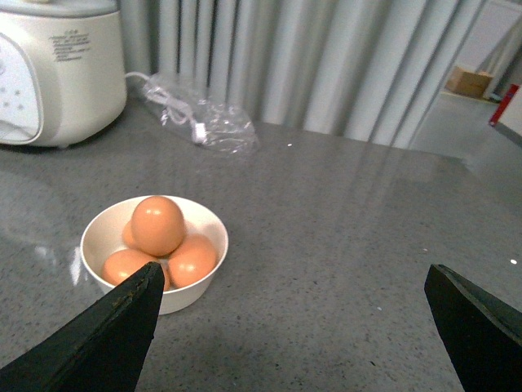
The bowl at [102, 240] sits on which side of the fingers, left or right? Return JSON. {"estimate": "left"}
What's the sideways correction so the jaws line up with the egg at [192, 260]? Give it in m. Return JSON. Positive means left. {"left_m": 0.065}
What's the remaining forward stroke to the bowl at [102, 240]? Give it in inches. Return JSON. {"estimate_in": 5.9}
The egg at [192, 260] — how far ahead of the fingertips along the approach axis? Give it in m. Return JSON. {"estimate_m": 0.131}
